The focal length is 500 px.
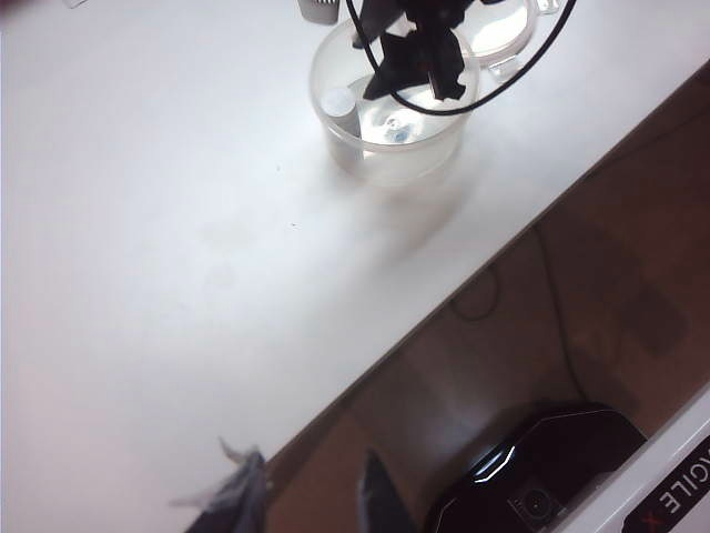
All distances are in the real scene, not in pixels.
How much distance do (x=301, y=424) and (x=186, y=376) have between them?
0.356ft

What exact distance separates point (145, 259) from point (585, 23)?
0.527 m

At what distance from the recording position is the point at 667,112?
135.8cm

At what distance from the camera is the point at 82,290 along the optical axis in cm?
46.7

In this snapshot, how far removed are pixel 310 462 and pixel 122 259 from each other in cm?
75.5

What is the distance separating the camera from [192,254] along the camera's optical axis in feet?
1.562

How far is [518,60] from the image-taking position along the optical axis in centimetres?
54.5

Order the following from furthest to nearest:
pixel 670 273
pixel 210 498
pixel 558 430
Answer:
pixel 670 273 > pixel 558 430 > pixel 210 498

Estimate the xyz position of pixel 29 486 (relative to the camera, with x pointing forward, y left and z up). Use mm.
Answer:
(410, 273, -179)

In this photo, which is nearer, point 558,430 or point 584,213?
point 558,430

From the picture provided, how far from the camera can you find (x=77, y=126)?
0.528 m

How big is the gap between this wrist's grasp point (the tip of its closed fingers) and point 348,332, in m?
0.352

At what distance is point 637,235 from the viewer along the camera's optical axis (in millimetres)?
1244

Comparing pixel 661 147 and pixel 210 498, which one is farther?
pixel 661 147

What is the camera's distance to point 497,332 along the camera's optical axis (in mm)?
1173

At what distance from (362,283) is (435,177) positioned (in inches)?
5.21

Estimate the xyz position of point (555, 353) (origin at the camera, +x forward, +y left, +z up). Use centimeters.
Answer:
(115.4, -43.6, -19.6)

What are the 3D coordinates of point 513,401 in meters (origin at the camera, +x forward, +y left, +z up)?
(1.122, -0.330, -0.297)

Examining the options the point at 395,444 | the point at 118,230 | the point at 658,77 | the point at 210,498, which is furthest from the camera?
the point at 395,444

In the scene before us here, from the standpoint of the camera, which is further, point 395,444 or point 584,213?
point 584,213

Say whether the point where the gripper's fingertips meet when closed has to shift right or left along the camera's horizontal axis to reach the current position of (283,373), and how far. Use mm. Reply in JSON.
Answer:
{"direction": "left", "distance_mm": 61}

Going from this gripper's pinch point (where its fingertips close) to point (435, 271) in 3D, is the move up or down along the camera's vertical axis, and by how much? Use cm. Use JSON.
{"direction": "up", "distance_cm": 3.5}

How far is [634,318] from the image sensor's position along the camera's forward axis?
3.867 ft

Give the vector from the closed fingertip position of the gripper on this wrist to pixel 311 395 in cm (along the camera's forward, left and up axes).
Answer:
(33.4, 3.6, -7.1)

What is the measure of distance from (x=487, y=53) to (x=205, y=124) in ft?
1.014

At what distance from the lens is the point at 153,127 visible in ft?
1.726

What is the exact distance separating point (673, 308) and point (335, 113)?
3.529 ft
